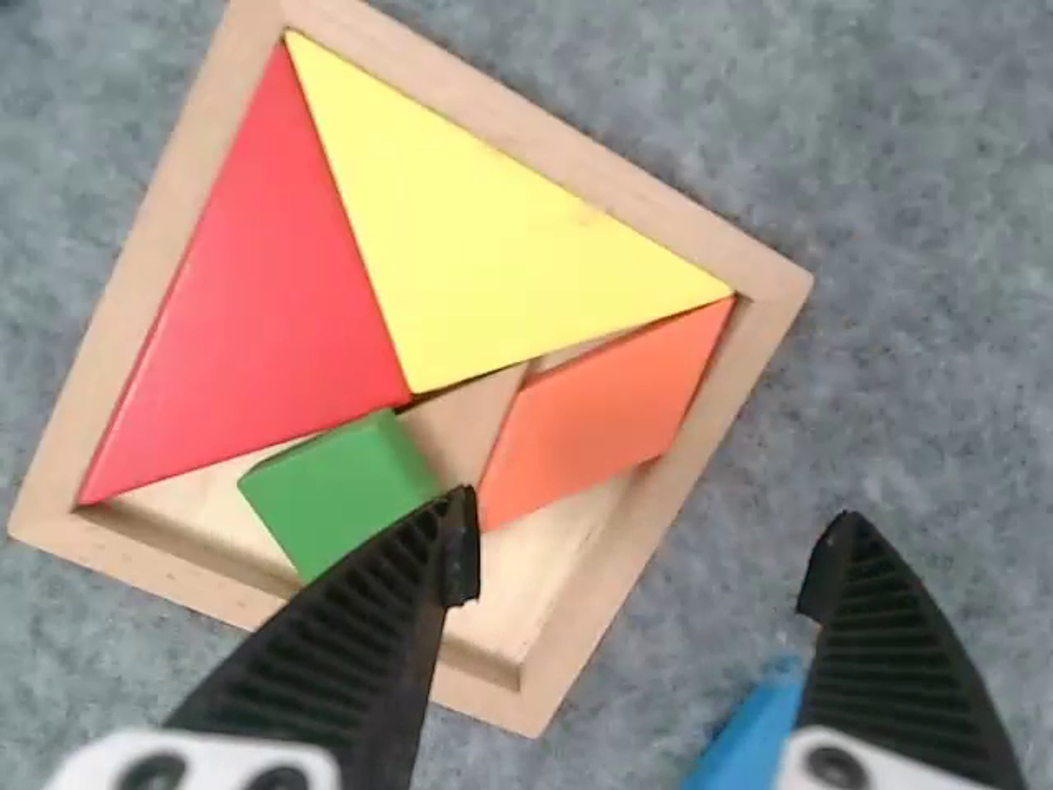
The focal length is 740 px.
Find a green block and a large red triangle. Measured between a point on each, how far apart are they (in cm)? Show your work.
Green block: at (338, 484), depth ≈ 14.5 cm
Large red triangle: at (249, 346), depth ≈ 14.3 cm
Gap in the image plane ≈ 3.2 cm
Depth gap = 14.5 − 14.3 = 0.2 cm
Distance = √(gap in the image plane² + depth gap²) = √(3.2² + 0.2²) = 3.2 cm
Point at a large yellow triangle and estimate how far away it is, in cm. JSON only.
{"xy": [477, 249], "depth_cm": 14.4}
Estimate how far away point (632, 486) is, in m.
0.165
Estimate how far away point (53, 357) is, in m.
0.148
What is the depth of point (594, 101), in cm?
15.0
